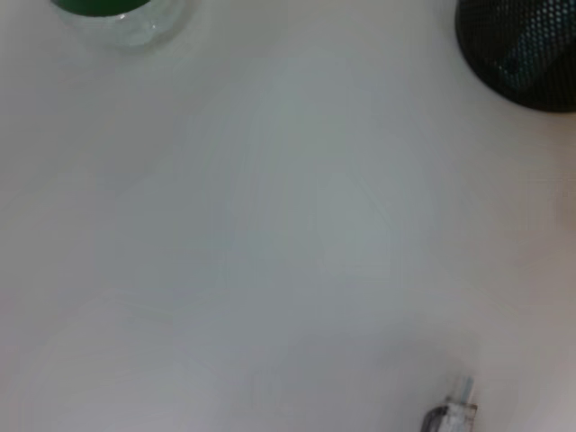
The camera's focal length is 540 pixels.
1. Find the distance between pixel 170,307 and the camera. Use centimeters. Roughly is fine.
roughly 21 centimeters
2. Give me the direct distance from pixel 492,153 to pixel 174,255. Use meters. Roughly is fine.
roughly 0.13 meters
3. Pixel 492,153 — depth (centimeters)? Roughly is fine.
roughly 22 centimeters
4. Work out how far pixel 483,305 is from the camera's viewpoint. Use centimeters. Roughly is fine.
roughly 20 centimeters
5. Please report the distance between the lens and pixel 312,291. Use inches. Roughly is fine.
roughly 8 inches
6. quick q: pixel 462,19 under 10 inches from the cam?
yes
